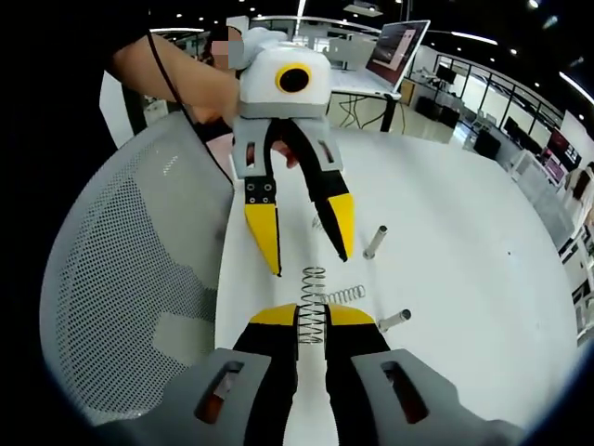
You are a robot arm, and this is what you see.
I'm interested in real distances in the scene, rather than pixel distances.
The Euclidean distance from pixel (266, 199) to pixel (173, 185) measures 15.9 centimeters.
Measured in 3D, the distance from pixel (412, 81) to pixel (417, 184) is 508.3 centimeters.
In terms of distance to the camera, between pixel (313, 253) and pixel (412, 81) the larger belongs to pixel (412, 81).
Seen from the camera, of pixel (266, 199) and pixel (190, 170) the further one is pixel (190, 170).
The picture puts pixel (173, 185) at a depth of 20.4 centimeters.
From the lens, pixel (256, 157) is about 13.9 centimeters away.
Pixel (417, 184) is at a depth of 38.3 centimeters.
